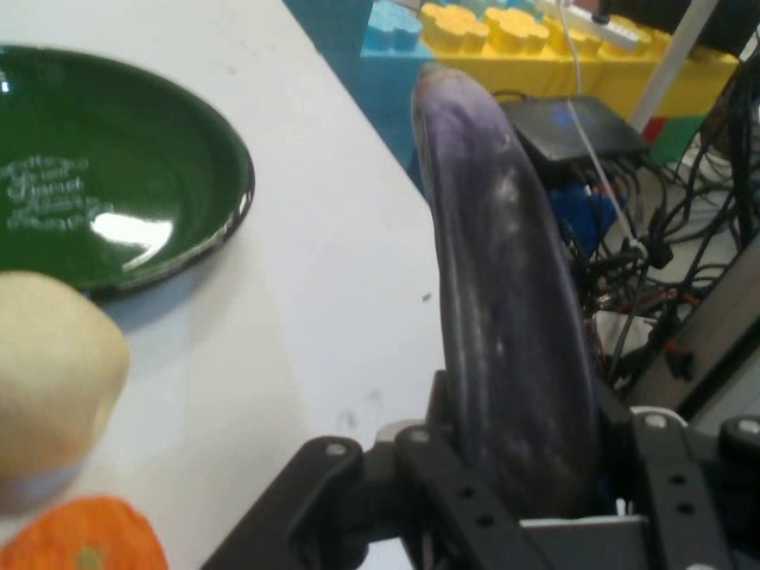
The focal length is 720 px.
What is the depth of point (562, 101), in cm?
109.7
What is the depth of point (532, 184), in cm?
17.0
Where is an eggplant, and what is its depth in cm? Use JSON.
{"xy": [504, 297], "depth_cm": 16.0}
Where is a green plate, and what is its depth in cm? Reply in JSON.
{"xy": [178, 232], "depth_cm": 40.3}
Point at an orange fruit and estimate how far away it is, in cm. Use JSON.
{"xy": [83, 540], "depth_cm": 22.0}
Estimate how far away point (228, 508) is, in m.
0.296
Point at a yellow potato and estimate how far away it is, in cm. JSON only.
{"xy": [48, 369], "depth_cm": 25.0}
